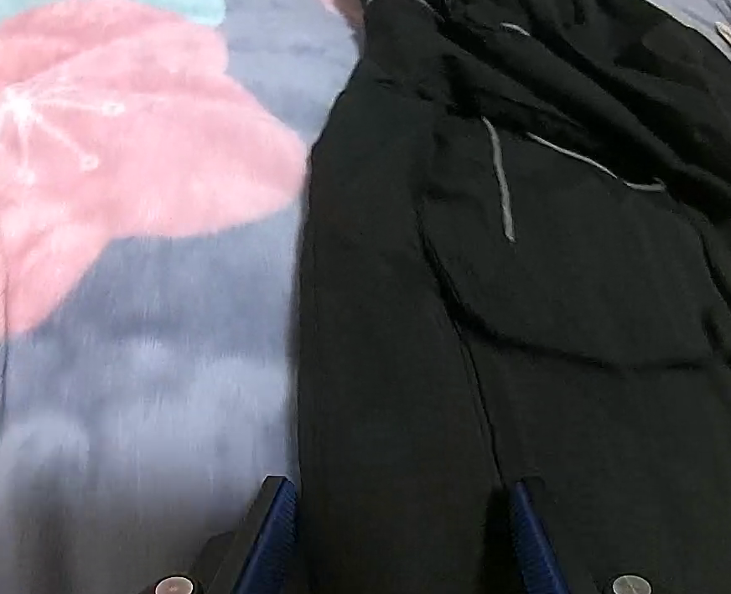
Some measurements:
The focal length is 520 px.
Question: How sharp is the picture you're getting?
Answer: It's a little soft and grainy, though the main shapes are still easy to make out.

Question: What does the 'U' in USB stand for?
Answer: Universal

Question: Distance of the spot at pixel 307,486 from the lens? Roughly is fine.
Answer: Its depth is about 12 cm.

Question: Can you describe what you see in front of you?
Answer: A black piece of clothing or fabric with a few light grey lines on it lies on a soft grey-blue blanket. The blanket has a big pink flower shape on the left and a bit of pale teal at the top. The two dark blue and black fingers of my gripper reach in from the bottom edge.

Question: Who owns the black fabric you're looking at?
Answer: I can't tell who owns it from this photo.

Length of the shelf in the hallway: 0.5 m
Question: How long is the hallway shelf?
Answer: The hallway shelf is 0.5 m long.

